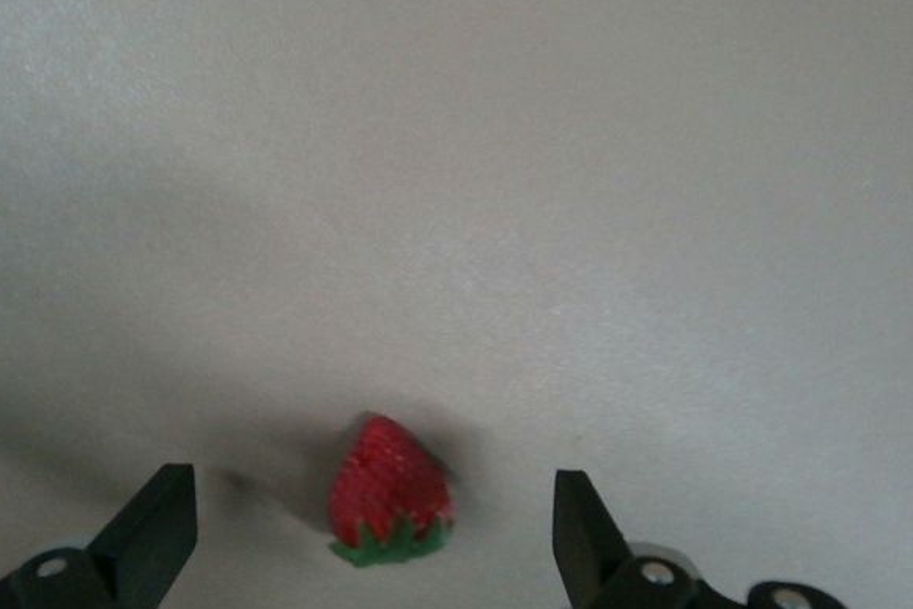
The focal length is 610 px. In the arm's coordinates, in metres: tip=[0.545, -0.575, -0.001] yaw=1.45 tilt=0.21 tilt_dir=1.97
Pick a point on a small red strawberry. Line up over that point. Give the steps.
Small red strawberry: pixel (389, 502)
Spot straight below the gripper: (376, 503)
Offset right in the image ~ 0.001 m
Offset up in the image ~ 0.006 m
Image right, in the arm's axes = (cos(yaw), sin(yaw)) = (cos(1.45), sin(1.45)) = (0.121, 0.993)
Image up, in the arm's axes = (-sin(yaw), cos(yaw)) = (-0.993, 0.121)
Move = offset right * image right + offset up * image up = 0.001 * (0.121, 0.993) + 0.006 * (-0.993, 0.121) = (-0.006, 0.002) m
Goal = tip + move = (0.545, -0.575) + (-0.006, 0.002) = (0.539, -0.573) m
Distance to move = sqrt((-0.006)**2 + 0.002**2) = 0.006 m
Lined up to begin with (within 0.02 m)? 0.006 < 0.02, so yes
